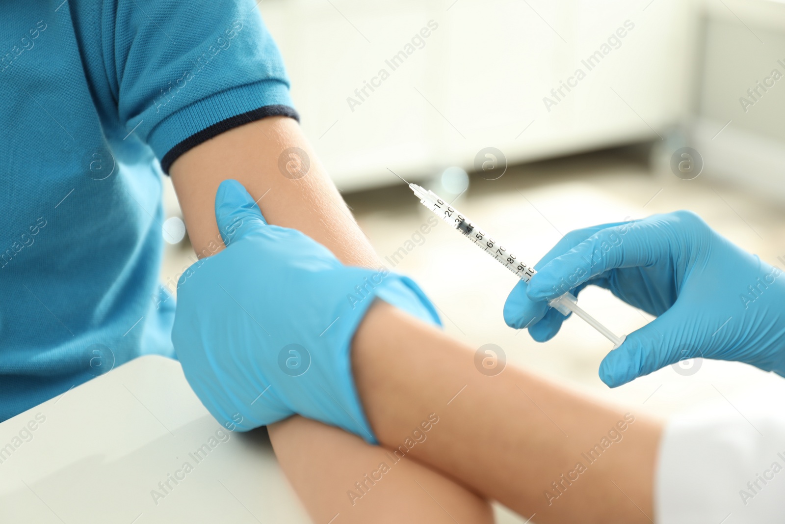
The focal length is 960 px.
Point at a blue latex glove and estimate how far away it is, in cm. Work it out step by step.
Location: (278, 321)
Edges: (217, 194), (375, 441)
Size in the image = sqrt((375 - 217)**2 + (441 - 194)**2) = 293 px
Actual size ~ 14.5 cm
Distance from the camera = focal length * actual size / size in the image = 960 * 14.5 / 293 = 47.5 cm
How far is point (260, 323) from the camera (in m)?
0.47
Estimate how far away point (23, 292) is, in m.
0.53
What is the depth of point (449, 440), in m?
0.46
